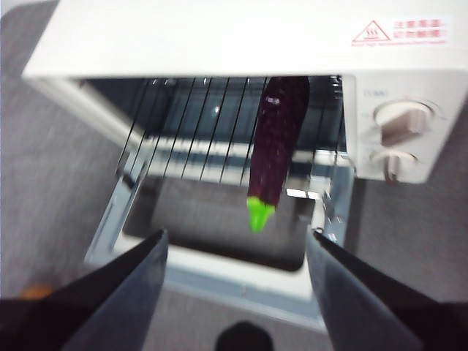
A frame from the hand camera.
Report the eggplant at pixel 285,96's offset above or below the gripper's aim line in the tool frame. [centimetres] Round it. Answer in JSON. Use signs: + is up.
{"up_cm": 3}
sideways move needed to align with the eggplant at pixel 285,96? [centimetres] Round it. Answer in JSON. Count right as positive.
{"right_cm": 4}
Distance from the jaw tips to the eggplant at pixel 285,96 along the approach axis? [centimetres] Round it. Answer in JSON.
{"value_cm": 20}
